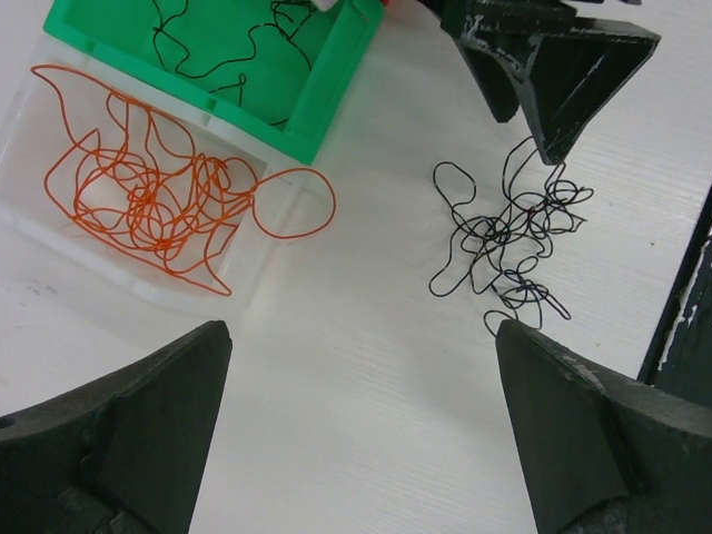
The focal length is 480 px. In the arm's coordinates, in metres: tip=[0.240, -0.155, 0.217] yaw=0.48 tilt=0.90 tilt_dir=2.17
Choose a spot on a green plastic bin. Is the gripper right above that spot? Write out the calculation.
Green plastic bin: at (267, 69)
Where the gripper would land: (406, 294)
Error right in the picture ≈ -0.102 m
Error up in the picture ≈ 0.170 m
Picture right, in the arm's axes = (cos(yaw), sin(yaw)) = (cos(0.48), sin(0.48)) = (0.887, 0.462)
Picture up, in the arm's axes = (-sin(yaw), cos(yaw)) = (-0.462, 0.887)
Move = error right × picture right + error up × picture up = -0.102 × (0.887, 0.462) + 0.170 × (-0.462, 0.887) = (-0.169, 0.104) m
Goal = tip + move = (0.240, -0.155) + (-0.169, 0.104) = (0.071, -0.051) m
Length of the move = √((-0.169)² + 0.104²) = 0.198 m
Lined up (within 0.02 m)? 0.198 ≥ 0.02, so no
